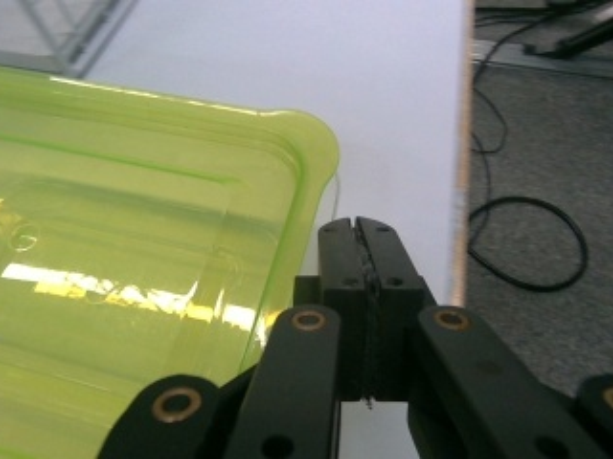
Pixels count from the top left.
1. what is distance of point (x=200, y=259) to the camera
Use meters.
0.165 m
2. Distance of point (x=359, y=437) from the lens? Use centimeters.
13.7 cm
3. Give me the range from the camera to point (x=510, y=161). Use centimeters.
96.6 cm
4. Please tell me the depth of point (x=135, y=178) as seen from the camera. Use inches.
7.2 in
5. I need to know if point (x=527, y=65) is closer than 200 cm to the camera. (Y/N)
Y
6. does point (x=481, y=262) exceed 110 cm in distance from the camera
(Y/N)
N
